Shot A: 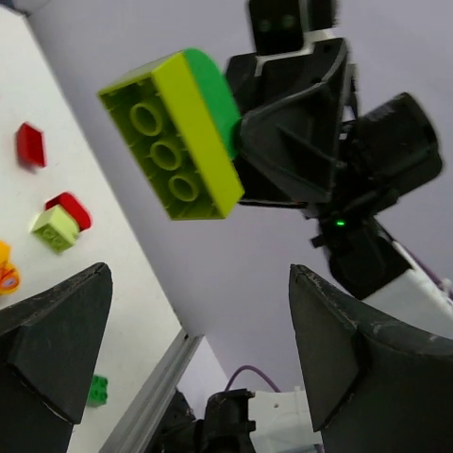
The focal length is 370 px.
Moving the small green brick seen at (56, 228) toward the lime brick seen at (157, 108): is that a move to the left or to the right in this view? Right
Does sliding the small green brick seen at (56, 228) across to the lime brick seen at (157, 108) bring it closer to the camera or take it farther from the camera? Closer
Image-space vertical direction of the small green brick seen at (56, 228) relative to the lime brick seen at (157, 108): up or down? Down
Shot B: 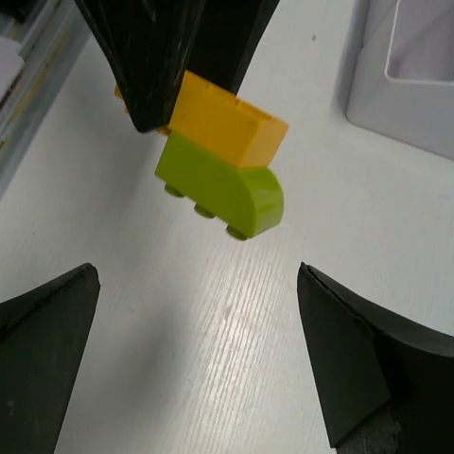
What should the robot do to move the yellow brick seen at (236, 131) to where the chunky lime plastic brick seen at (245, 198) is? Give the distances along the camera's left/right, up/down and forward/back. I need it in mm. Right: 3 mm, then down: 22 mm, then forward: 3 mm
